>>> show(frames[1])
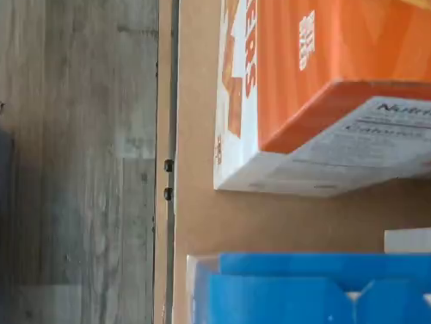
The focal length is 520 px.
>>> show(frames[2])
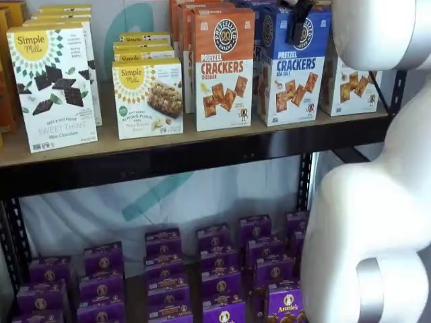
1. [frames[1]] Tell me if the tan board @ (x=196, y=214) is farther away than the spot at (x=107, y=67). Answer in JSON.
{"answer": false}
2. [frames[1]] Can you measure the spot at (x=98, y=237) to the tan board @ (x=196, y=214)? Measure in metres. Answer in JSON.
{"answer_m": 0.730}
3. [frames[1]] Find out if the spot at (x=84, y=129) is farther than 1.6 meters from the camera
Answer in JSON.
{"answer": false}
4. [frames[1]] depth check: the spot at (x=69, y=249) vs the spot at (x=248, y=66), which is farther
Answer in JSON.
{"answer": "spot at (x=69, y=249)"}
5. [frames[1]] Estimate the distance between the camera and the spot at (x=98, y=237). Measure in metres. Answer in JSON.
{"answer_m": 1.001}
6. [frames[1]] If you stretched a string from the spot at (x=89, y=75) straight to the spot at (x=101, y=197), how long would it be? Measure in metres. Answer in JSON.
{"answer_m": 0.245}
